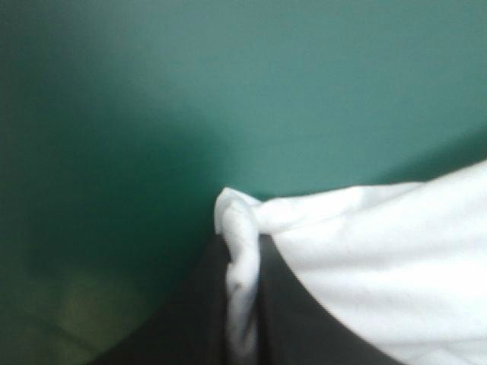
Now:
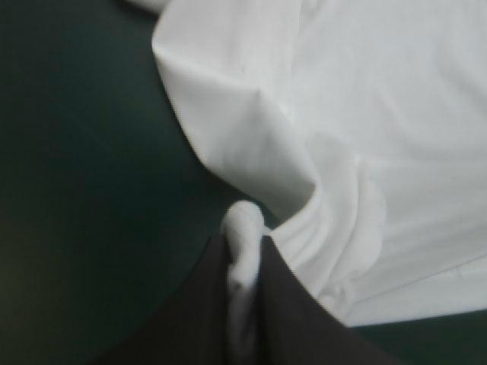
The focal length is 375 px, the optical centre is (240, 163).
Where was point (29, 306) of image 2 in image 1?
out of view
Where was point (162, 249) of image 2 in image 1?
out of view
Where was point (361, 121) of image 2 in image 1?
out of view
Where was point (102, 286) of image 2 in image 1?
out of view
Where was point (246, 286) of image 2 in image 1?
moved
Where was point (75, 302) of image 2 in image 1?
out of view
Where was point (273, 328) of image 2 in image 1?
on the gripper
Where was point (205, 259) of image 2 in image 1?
on the gripper
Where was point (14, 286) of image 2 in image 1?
out of view
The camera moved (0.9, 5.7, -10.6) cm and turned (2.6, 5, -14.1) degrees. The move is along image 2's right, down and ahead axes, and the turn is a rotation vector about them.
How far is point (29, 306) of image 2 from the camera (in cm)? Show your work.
Same point in image 1: out of view, so can't triangulate
Depth by eye: about 21.6 cm
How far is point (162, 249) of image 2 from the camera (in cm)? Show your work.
Same point in image 1: out of view, so can't triangulate
Depth by eye: about 22.9 cm
